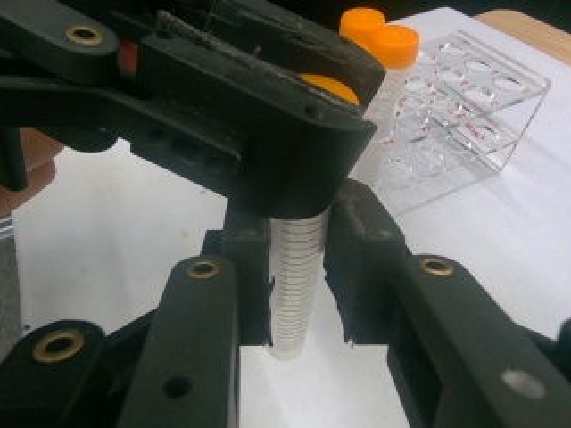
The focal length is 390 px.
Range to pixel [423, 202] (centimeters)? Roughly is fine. 27 cm
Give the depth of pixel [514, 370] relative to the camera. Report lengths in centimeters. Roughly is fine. 6 cm
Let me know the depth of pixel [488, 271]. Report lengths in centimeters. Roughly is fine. 23 cm
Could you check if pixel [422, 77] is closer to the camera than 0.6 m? yes
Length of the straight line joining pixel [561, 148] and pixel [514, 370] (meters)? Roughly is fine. 0.31 m
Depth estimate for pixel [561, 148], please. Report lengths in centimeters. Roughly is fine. 30 cm
